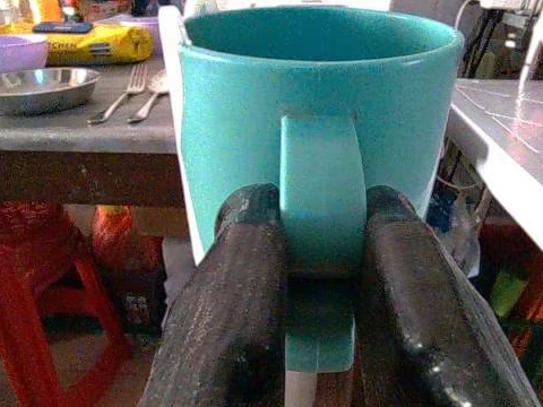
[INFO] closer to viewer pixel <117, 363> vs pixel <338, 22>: Pixel <338, 22>
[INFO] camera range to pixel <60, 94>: 535 mm
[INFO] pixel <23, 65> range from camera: 634 mm
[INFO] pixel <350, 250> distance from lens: 79 mm
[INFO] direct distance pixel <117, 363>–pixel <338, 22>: 1063 mm
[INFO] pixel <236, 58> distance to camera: 92 mm
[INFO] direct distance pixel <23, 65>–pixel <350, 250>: 689 mm
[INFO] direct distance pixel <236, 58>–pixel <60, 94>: 512 mm
